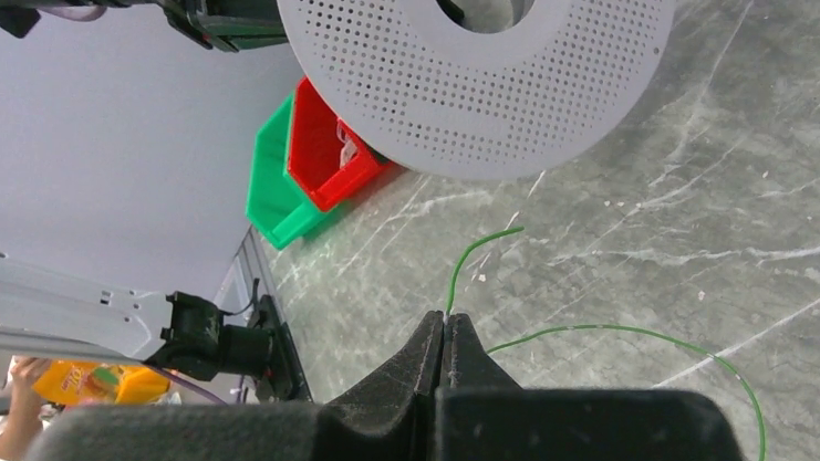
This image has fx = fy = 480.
Input: How far off is the white perforated plastic spool seen at <480, 105> from the hand's fingertips? In centimetres, please.
Output: 13.3 centimeters
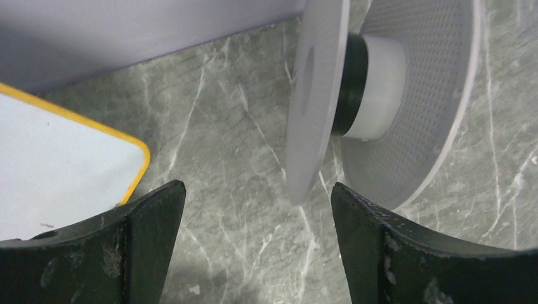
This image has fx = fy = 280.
Input: How far off is the white perforated plastic spool seen at <391, 164> from the hand's fingertips? In centimetres, please.
Output: 9.6 centimeters
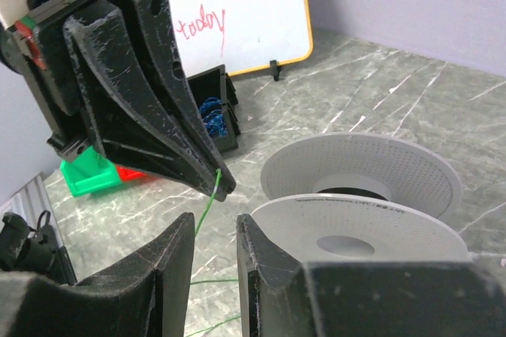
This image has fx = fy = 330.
Input: How far off is the perforated white spool seen at <374, 162> from the hand's fingertips? In centimetres, please.
Output: 20.7 centimeters
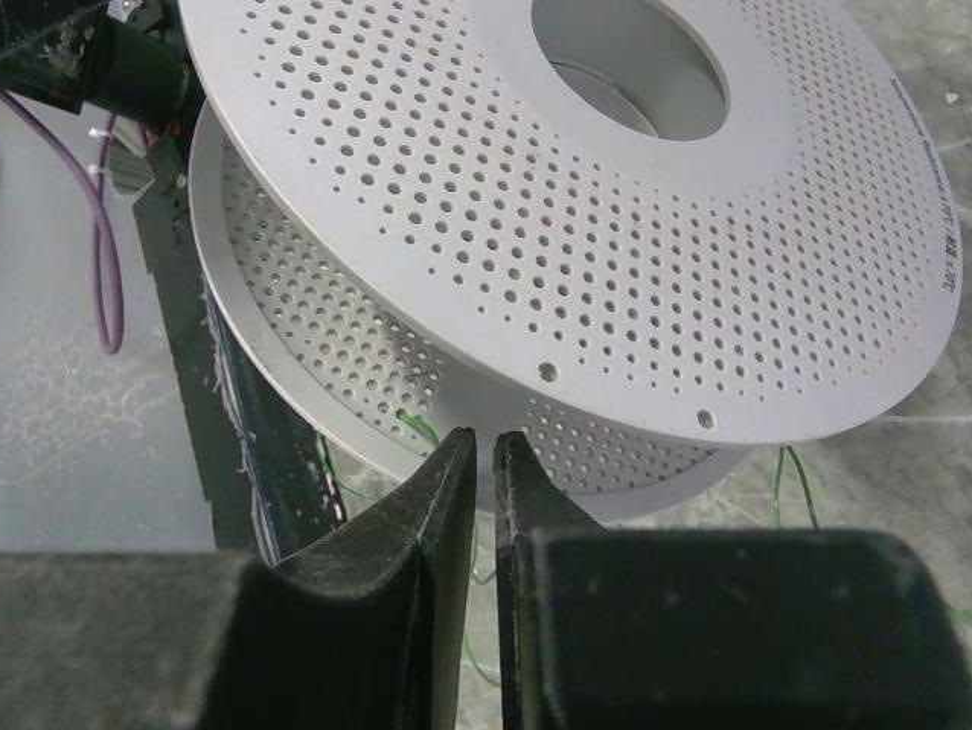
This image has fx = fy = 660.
Input: How far off is the white perforated plastic spool seen at <349, 365> from the hand's fingertips? In centimetres, please.
Output: 5.1 centimeters
